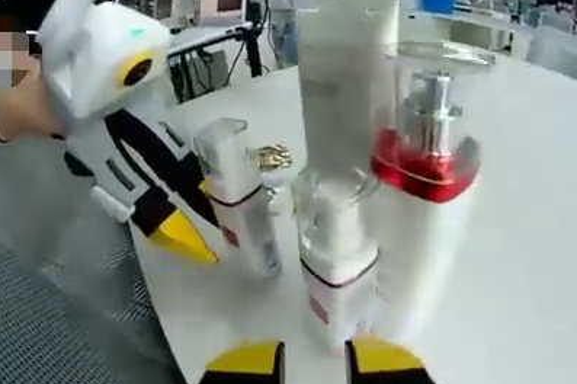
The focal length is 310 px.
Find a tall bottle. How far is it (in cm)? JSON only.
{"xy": [239, 197], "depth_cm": 16.6}
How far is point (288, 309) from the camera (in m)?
0.203
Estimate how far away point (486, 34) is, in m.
2.988
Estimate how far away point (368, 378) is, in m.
0.078
